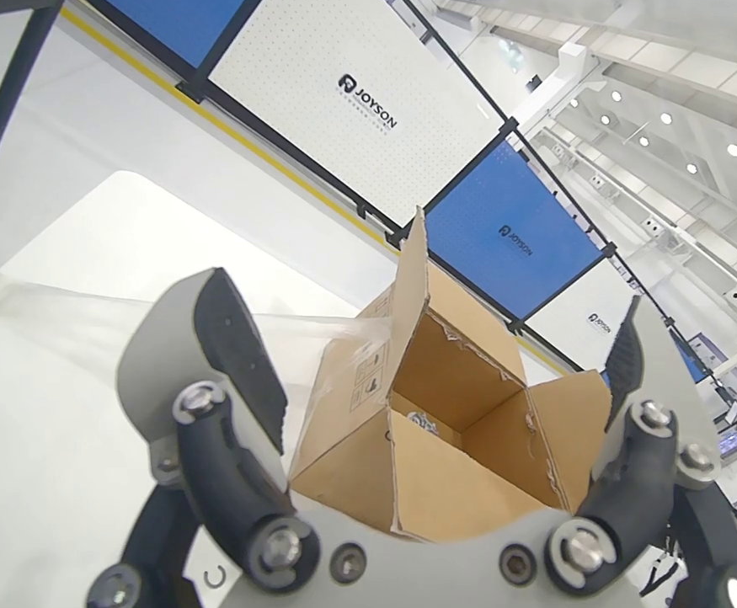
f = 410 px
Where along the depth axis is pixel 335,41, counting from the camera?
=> 2087mm.
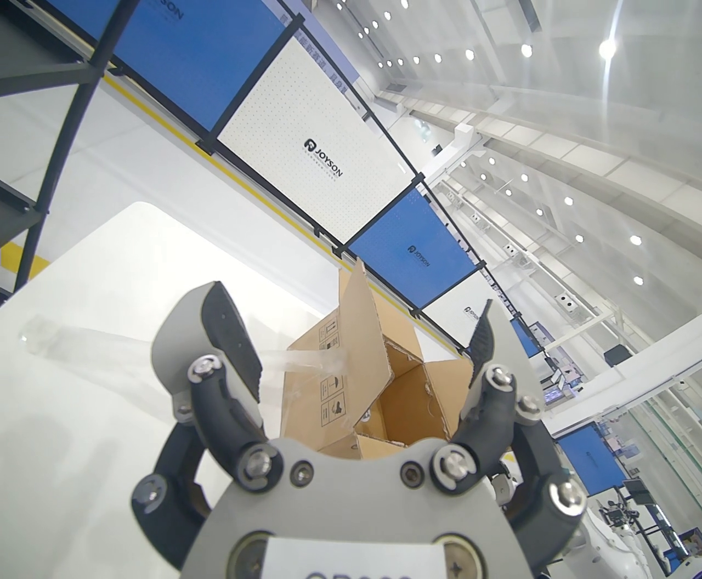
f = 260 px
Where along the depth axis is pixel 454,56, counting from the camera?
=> 5657mm.
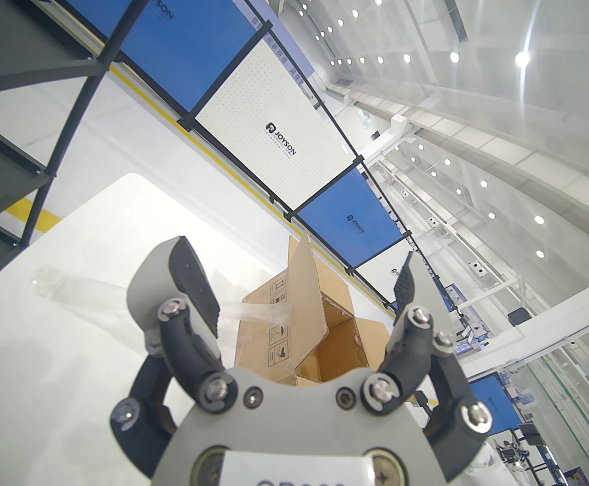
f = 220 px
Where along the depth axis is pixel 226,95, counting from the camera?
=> 1984mm.
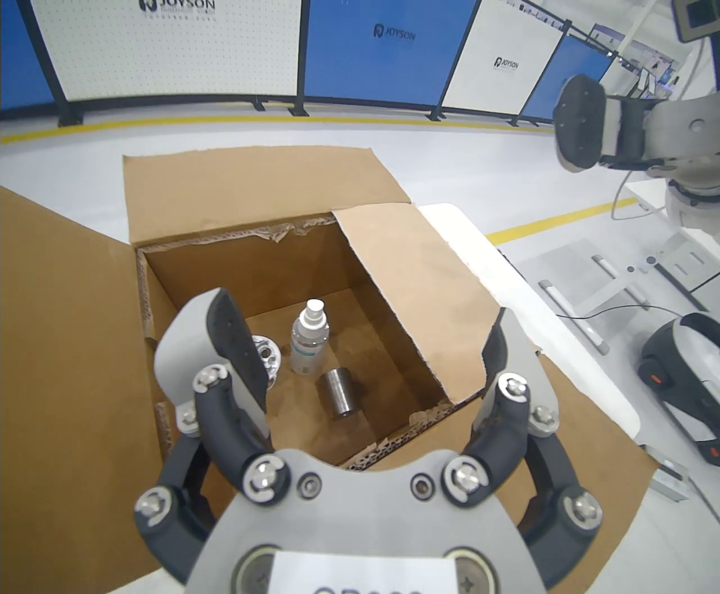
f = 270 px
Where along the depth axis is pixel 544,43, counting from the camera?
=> 2489mm.
